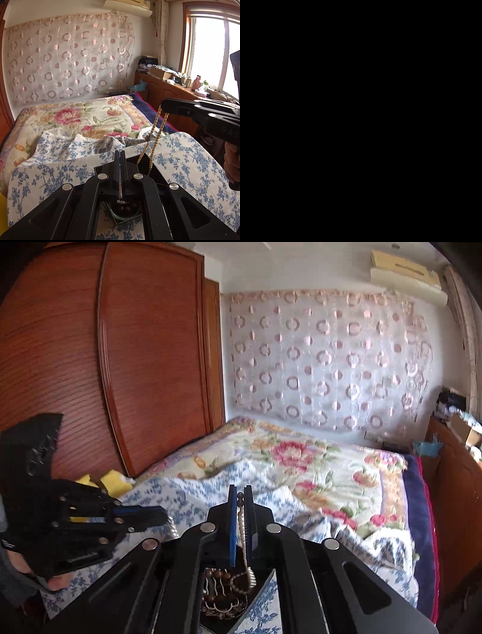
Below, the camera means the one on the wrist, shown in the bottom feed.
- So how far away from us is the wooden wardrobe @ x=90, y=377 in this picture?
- 607 mm
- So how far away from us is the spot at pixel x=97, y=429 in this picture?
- 705 mm
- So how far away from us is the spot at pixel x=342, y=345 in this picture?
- 1399 mm
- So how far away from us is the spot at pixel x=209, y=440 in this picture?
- 1193 mm
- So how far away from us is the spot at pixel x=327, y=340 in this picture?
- 1455 mm
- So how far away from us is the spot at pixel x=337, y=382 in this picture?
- 1590 mm
